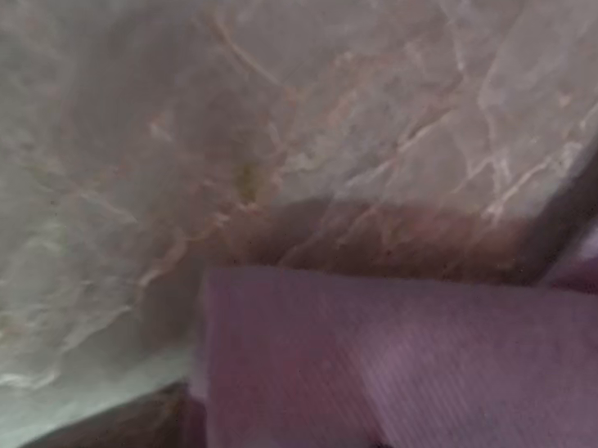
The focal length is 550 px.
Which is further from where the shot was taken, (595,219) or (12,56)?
(595,219)

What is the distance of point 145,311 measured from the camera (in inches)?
4.45

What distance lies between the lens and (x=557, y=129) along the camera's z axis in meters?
0.124

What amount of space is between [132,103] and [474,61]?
0.070 m

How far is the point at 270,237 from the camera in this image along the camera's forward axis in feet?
0.379

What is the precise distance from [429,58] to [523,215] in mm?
38

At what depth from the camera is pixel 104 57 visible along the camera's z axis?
0.336 ft

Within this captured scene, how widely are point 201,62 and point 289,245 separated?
4.0 cm

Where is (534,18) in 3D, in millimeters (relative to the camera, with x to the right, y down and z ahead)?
(47, -40, 118)

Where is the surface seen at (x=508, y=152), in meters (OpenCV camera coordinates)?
(0.043, -0.015, 0.122)

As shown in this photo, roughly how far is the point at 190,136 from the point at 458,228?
0.060 m

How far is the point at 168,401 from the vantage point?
0.385ft

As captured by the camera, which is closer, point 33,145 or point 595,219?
point 33,145

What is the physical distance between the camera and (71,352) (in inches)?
4.38

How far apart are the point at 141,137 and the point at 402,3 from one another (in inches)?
2.30

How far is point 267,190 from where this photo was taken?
0.114 meters

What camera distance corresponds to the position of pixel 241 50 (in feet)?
0.353

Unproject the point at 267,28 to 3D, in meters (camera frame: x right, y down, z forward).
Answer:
(-0.007, -0.037, 0.108)

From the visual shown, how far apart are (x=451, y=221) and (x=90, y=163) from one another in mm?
76

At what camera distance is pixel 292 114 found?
112 mm
